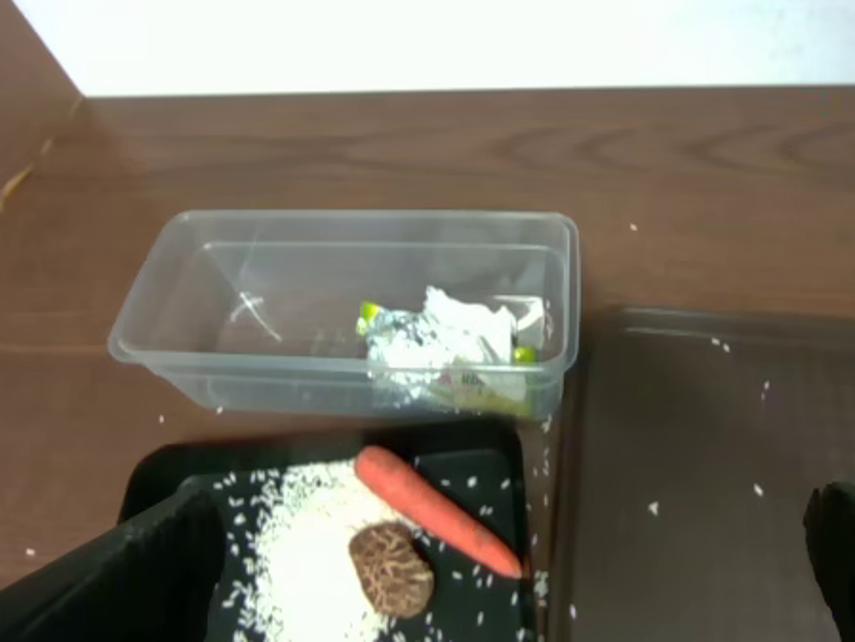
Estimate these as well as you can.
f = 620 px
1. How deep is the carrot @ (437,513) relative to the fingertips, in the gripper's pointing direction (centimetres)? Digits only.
23.7
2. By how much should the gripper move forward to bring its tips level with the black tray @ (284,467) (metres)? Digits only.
0.283
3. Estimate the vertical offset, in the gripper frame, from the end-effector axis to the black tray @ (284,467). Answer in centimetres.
down by 24.0
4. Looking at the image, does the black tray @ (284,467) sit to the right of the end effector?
No
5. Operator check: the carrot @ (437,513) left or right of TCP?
left
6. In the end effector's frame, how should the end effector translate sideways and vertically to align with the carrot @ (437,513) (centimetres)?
left by 5.3 / down by 23.8
